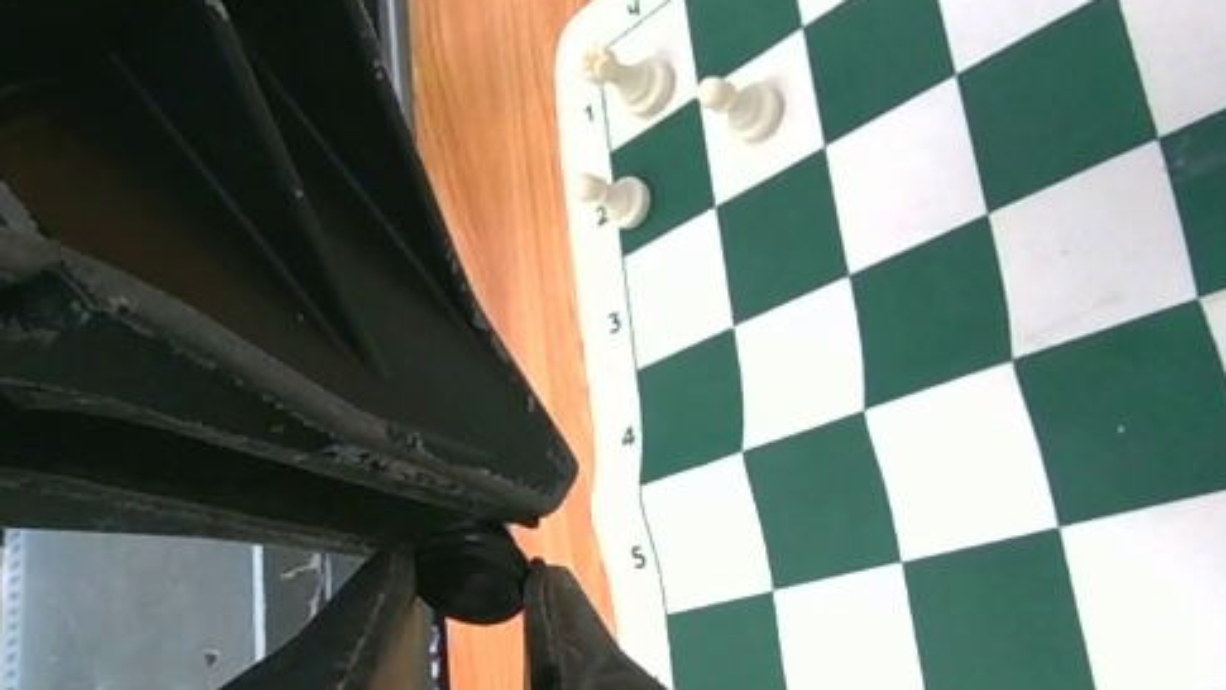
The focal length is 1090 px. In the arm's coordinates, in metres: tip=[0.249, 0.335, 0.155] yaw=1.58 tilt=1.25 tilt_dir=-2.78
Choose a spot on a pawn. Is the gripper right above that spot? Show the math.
Pawn: pixel (752, 104)
Where the gripper would land: (471, 577)
Error right in the picture ≈ -0.039 m (measured parallel to the ground, though from here the point appears right of the landing spot)
Error up in the picture ≈ 0.140 m
Picture right, in the arm's axes = (cos(yaw), sin(yaw)) = (cos(1.58), sin(1.58)) = (-0.009, 1.000)
Picture up, in the arm's axes = (-sin(yaw), cos(yaw)) = (-1.000, -0.009)
Move = error right × picture right + error up × picture up = -0.039 × (-0.009, 1.000) + 0.140 × (-1.000, -0.009) = (-0.140, -0.040) m
New position = tip + move = (0.249, 0.335) + (-0.140, -0.040) = (0.109, 0.295) m
Distance to move = √((-0.140)² + (-0.040)²) = 0.146 m
Lined up (within 0.02 m)? 0.146 ≥ 0.02, so no
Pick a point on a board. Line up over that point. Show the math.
Board: pixel (1095, 350)
Where the gripper would land: (471, 577)
Error right in the picture ≈ 0.037 m
Error up in the picture ≈ 0.054 m
Picture right, in the arm's axes = (cos(yaw), sin(yaw)) = (cos(1.58), sin(1.58)) = (-0.009, 1.000)
Picture up, in the arm's axes = (-sin(yaw), cos(yaw)) = (-1.000, -0.009)
Move = error right × picture right + error up × picture up = 0.037 × (-0.009, 1.000) + 0.054 × (-1.000, -0.009) = (-0.054, 0.037) m
New position = tip + move = (0.249, 0.335) + (-0.054, 0.037) = (0.195, 0.372) m
Distance to move = √((-0.054)² + 0.037²) = 0.065 m
Lined up to begin with (within 0.02 m)? 0.065 ≥ 0.02, so no
